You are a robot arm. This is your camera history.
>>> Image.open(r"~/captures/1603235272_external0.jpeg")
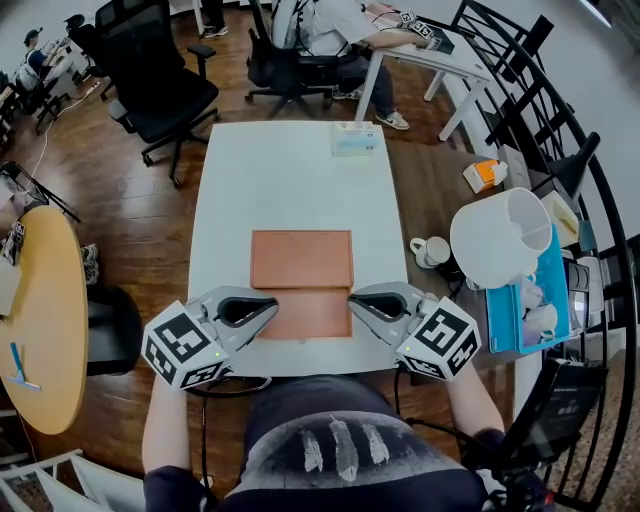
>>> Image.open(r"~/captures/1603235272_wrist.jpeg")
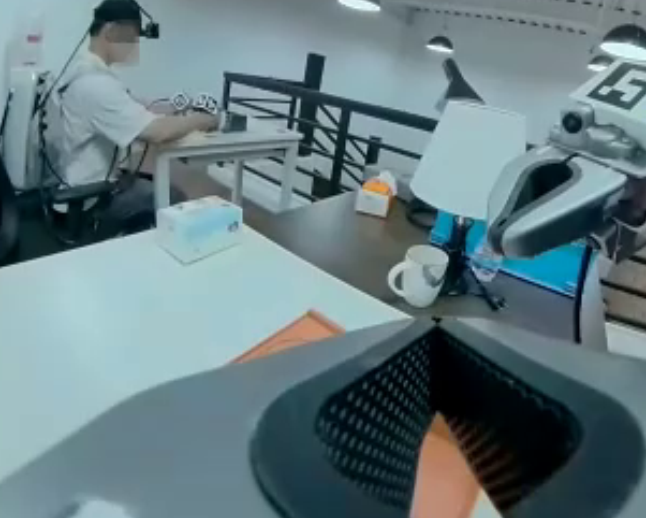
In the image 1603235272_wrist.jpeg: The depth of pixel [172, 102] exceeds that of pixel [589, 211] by 1.16 m.
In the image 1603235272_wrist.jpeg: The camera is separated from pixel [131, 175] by 1.36 m.
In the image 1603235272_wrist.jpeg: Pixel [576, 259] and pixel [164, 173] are 1.47 m apart.
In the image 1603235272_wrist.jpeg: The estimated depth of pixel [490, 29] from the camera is 3.28 m.
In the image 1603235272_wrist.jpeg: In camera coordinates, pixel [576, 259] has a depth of 0.58 m.
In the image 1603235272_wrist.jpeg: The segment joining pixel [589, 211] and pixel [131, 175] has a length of 1.59 m.
